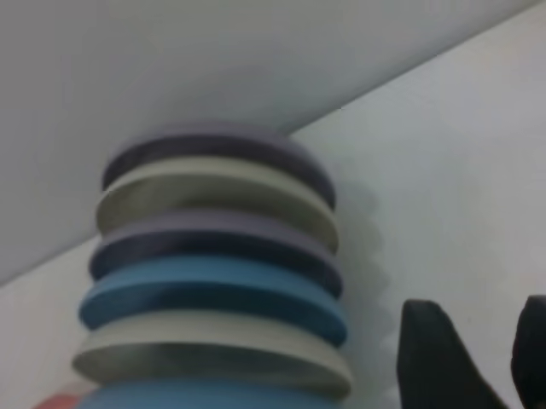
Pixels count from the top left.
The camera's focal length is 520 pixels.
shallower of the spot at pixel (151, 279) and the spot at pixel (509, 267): The spot at pixel (151, 279).
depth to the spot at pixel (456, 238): 42.1 cm.
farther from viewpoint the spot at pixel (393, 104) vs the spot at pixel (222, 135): The spot at pixel (393, 104).
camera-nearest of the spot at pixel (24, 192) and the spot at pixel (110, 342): The spot at pixel (110, 342).
